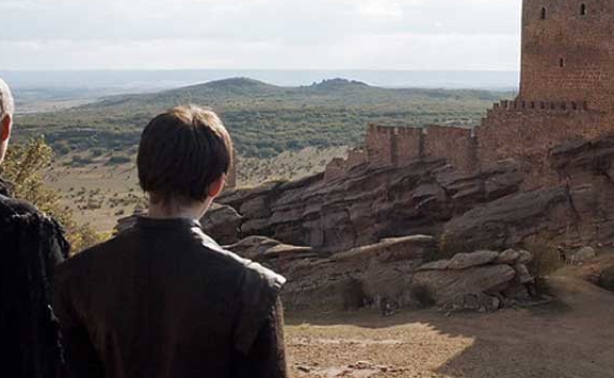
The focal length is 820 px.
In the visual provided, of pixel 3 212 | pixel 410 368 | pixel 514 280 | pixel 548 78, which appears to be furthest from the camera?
pixel 548 78

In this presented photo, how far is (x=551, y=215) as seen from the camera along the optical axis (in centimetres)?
2258

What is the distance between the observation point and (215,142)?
3.12m

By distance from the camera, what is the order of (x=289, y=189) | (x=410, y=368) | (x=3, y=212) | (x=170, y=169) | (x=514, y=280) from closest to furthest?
1. (x=170, y=169)
2. (x=3, y=212)
3. (x=410, y=368)
4. (x=514, y=280)
5. (x=289, y=189)

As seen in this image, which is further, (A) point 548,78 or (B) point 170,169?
(A) point 548,78

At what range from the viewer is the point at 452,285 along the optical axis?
19.9 meters

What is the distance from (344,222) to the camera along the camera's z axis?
2692 cm

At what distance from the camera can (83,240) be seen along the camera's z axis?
2151 cm

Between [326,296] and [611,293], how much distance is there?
770cm

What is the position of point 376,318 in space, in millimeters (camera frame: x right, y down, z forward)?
(1695, 3158, 19899)

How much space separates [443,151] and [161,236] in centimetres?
2323

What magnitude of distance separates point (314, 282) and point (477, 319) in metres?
6.89

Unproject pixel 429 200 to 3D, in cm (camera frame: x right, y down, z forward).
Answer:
(372, 36, 2506)

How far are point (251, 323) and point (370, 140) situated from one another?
25.0 m

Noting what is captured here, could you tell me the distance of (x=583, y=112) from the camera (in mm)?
23027

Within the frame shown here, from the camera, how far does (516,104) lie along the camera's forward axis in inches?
957

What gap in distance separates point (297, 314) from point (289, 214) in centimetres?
614

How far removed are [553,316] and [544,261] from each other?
2.43m

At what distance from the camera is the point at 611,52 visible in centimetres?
2275

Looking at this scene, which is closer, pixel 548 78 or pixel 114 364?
pixel 114 364

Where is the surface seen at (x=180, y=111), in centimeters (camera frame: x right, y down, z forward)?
(-48, -30, 316)

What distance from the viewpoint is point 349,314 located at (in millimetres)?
21365

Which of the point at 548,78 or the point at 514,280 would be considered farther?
the point at 548,78
